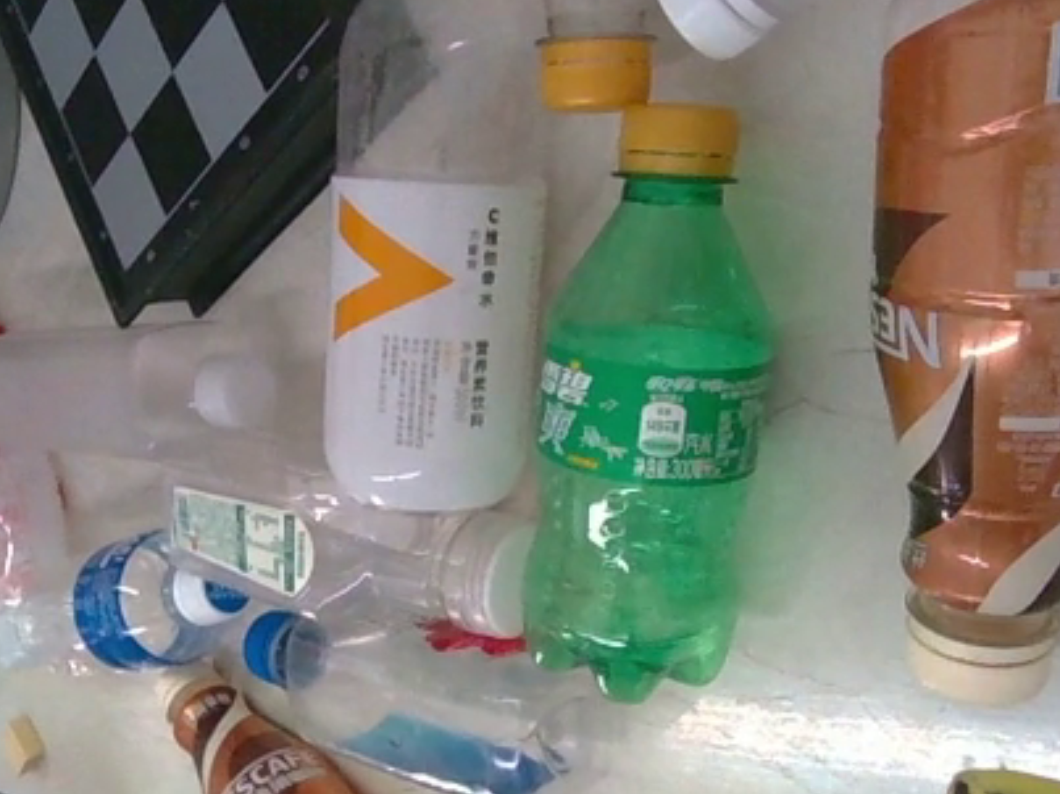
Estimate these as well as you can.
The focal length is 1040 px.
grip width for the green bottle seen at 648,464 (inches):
2.2
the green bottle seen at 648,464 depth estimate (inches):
10.3
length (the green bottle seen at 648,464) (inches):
6.3
